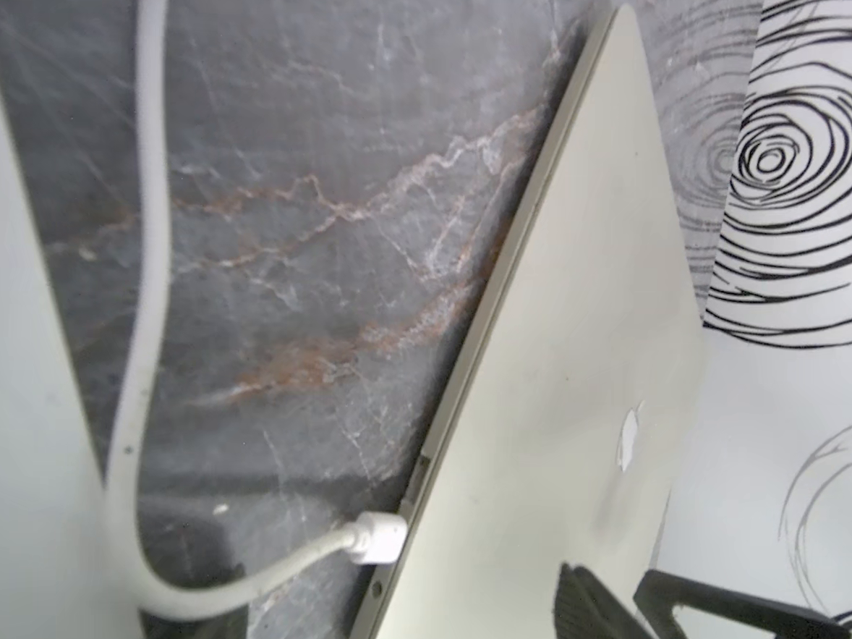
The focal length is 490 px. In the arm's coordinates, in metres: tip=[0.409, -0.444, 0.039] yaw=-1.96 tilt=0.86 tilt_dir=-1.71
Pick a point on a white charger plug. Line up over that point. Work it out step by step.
White charger plug: pixel (377, 535)
Spot straight below the gripper: (313, 526)
Offset right in the image ≈ 0.011 m
Offset up in the image ≈ -0.004 m
Image right, in the arm's axes = (cos(yaw), sin(yaw)) = (cos(-1.96), sin(-1.96)) = (-0.379, -0.925)
Image up, in the arm's axes = (-sin(yaw), cos(yaw)) = (0.925, -0.379)
Move = offset right × image right + offset up × image up = 0.011 × (-0.379, -0.925) + (-0.004) × (0.925, -0.379) = (-0.008, -0.009) m
Target = tip + move = (0.409, -0.444) + (-0.008, -0.009) = (0.401, -0.453) m
Length of the move = √((-0.008)² + (-0.009)²) = 0.012 m
Lined up before moving (within 0.02 m)? 0.012 < 0.02, so yes
